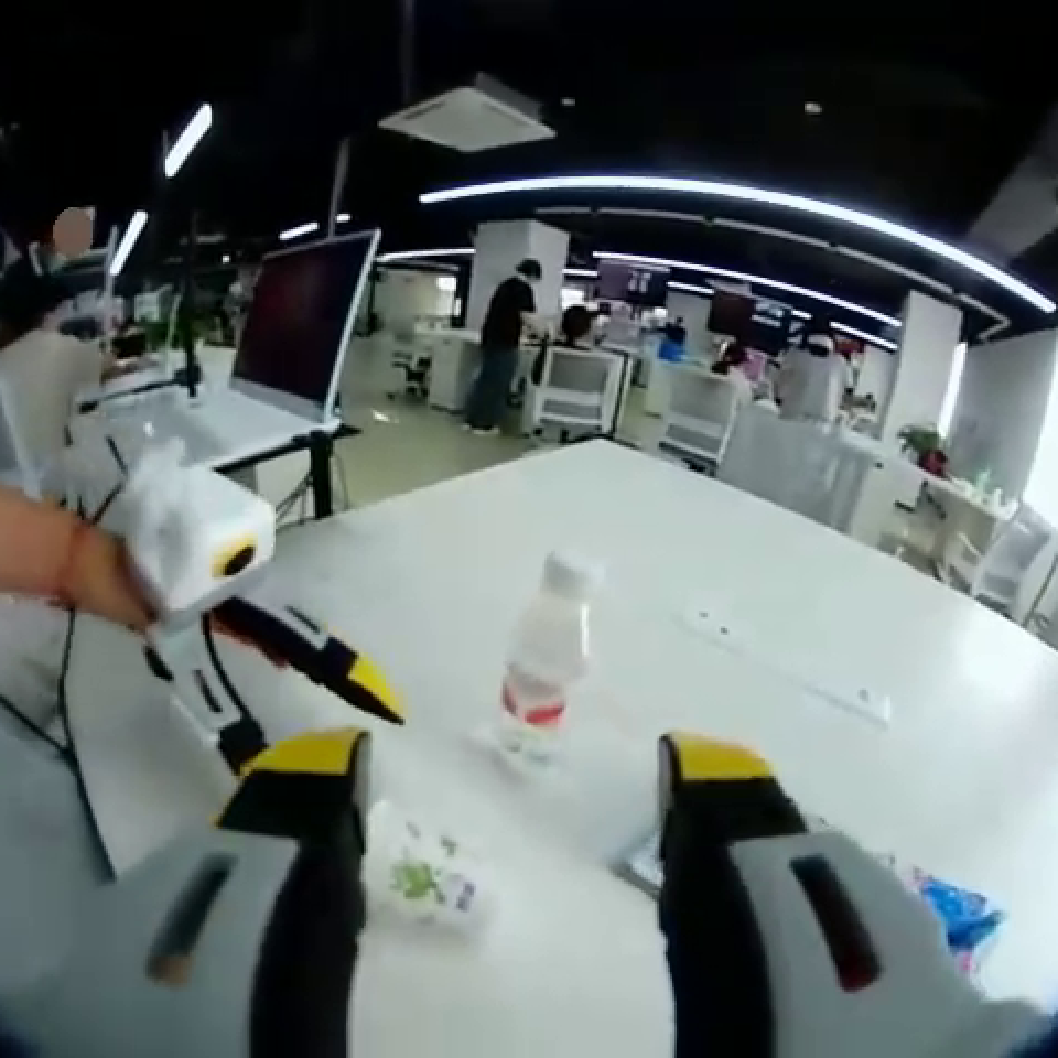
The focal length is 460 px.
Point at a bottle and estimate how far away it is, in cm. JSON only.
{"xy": [547, 655], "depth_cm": 25.4}
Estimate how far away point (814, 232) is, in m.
3.26
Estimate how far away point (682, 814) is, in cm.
7.4
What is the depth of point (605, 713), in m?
0.37
